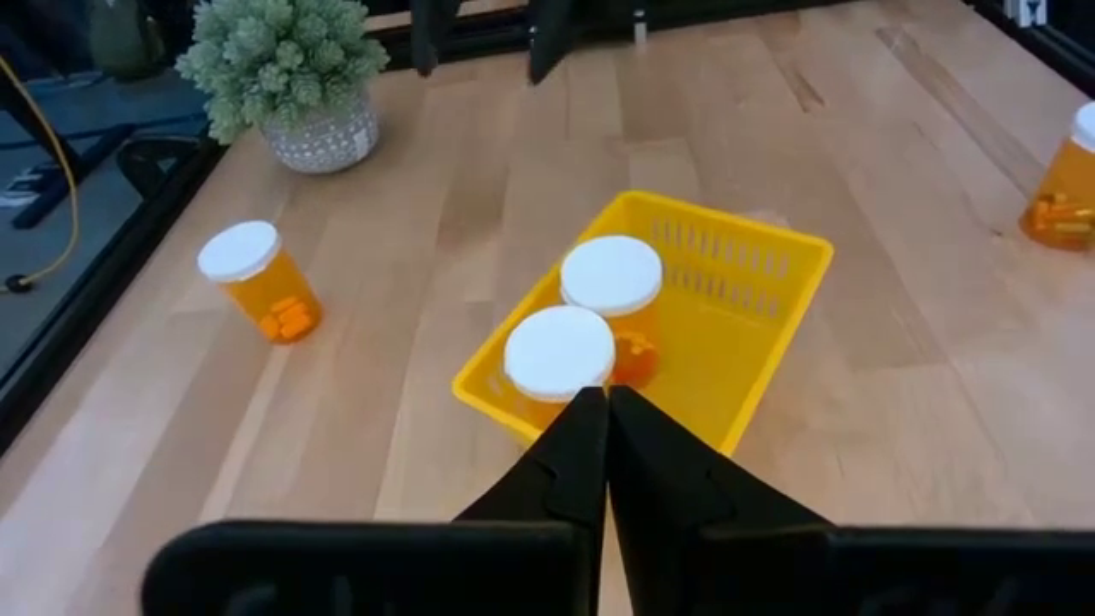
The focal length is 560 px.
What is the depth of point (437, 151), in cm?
46.4
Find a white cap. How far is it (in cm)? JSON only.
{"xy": [560, 348], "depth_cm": 21.0}
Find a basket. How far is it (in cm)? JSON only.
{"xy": [743, 266], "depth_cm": 28.1}
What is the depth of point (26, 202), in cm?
219.0
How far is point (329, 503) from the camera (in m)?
0.261
